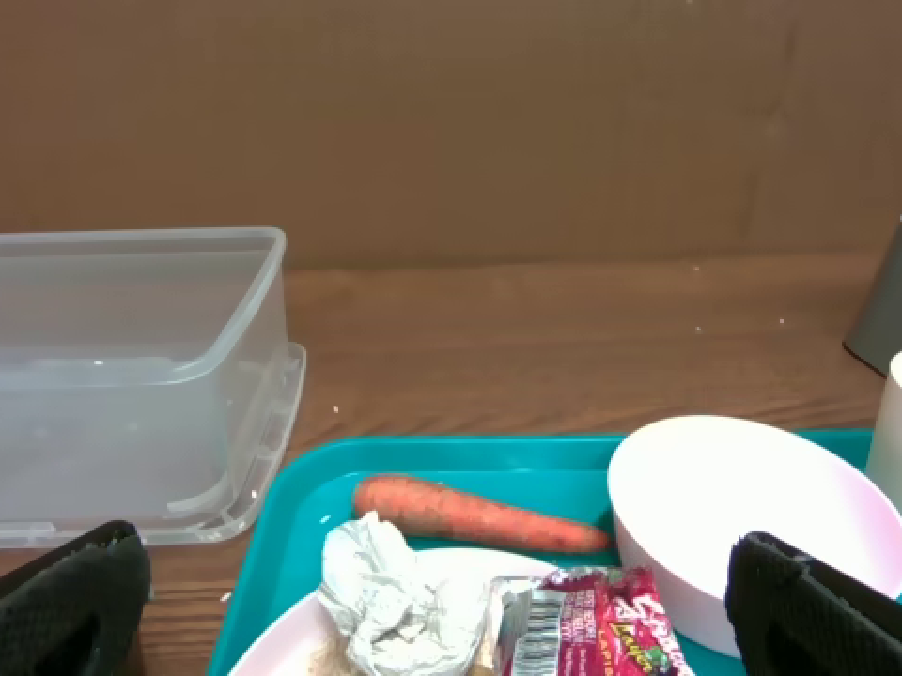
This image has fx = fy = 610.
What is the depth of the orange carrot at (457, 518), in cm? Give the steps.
Actual size: about 11.2 cm
Endpoints: (356, 491), (579, 551)
Size in pixels = sqrt((579 - 356)^2 + (551 - 491)^2) = 231 px
Distance from the camera = focal length * actual size / size in pixels = 610 * 11.2 / 231 = 29.6 cm
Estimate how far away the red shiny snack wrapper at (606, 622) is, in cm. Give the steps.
Actual size: about 6.1 cm
Endpoints: (502, 622), (669, 622)
Size in pixels = 669 - 502 = 167 px
Distance from the camera = focal length * actual size / size in pixels = 610 * 6.1 / 167 = 22.3 cm
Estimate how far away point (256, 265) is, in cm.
42.1
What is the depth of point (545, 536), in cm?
29.0
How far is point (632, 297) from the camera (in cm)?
55.0
